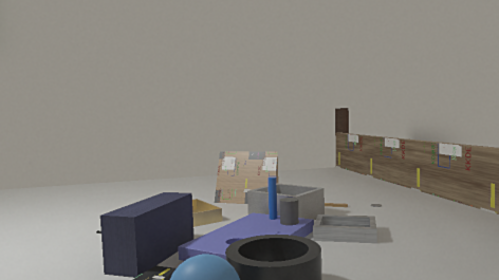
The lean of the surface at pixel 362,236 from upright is 0°.
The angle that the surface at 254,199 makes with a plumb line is 0°.
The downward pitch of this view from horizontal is 4°.
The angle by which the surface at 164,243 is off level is 90°.
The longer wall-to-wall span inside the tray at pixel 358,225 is 75 millimetres.
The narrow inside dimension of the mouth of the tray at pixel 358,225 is 56 millimetres.
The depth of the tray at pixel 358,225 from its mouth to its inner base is 13 millimetres.
